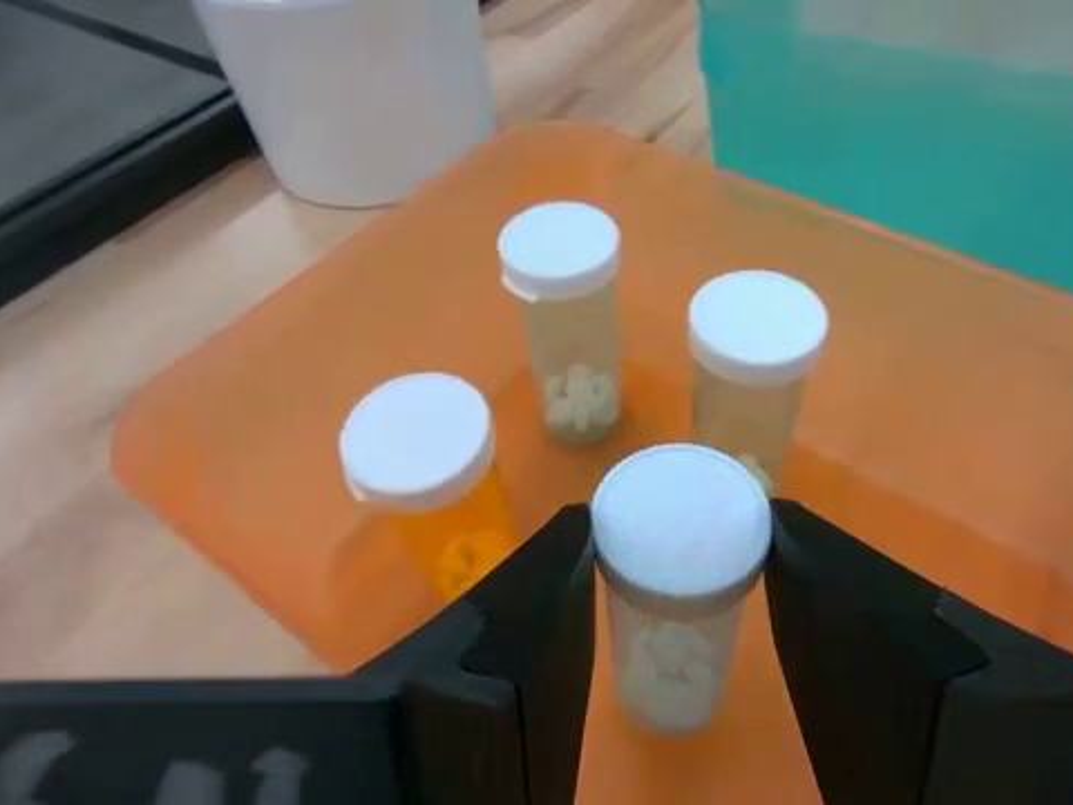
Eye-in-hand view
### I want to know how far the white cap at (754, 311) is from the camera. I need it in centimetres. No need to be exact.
Close to 14cm.

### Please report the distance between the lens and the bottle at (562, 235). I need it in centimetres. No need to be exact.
It's roughly 16cm from the lens.

